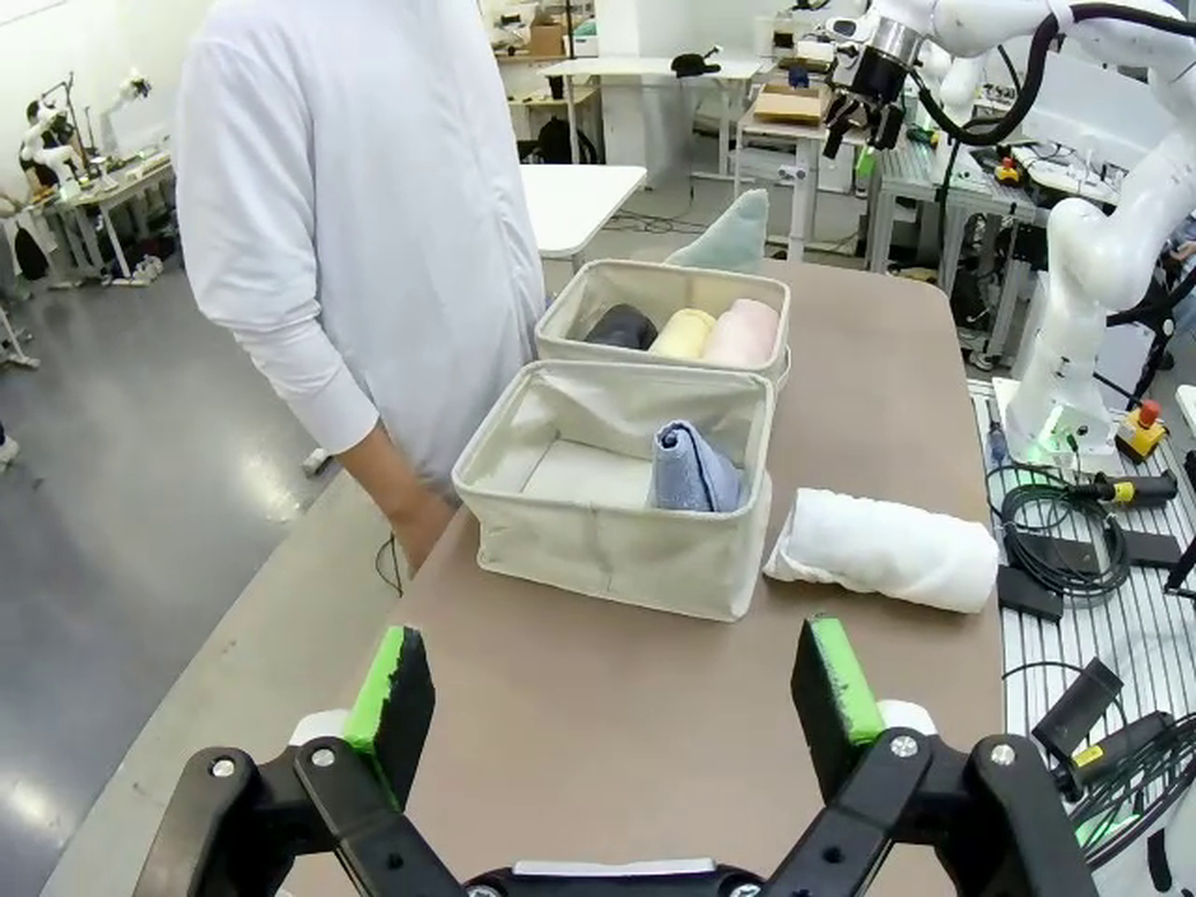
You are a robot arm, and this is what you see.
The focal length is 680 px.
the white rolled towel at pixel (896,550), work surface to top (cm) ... 8.1
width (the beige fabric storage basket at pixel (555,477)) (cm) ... 32.8
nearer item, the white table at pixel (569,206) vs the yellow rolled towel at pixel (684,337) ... yellow rolled towel
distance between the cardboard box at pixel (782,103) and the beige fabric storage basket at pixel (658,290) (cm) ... 159.7
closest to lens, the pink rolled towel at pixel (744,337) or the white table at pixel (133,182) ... pink rolled towel
